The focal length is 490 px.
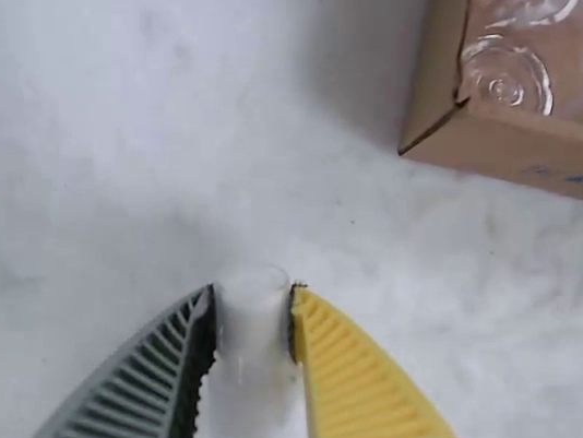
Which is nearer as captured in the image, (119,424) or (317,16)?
(119,424)

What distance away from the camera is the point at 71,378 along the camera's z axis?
0.159 meters

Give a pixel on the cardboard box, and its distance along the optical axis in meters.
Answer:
[498,144], 0.125 meters

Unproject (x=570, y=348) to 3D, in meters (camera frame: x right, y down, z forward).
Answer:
(0.088, 0.041, 0.159)

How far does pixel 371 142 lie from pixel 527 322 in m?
0.076

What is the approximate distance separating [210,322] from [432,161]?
88 millimetres

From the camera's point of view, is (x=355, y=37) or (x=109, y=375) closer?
(x=109, y=375)

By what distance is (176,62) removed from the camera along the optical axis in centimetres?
17.3

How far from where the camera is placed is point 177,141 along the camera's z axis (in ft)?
0.554

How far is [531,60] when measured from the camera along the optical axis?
6.41 inches

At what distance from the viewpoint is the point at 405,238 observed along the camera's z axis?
0.164 m

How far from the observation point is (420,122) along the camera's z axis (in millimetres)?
140

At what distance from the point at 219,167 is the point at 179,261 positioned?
0.114 feet

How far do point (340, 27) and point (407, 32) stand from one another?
0.076 feet

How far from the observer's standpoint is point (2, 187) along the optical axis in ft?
0.548

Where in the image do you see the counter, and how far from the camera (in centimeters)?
(49, 128), 16.9 centimeters

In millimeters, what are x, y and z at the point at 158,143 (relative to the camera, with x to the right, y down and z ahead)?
(-46, -26, 169)

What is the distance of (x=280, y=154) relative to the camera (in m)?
0.168
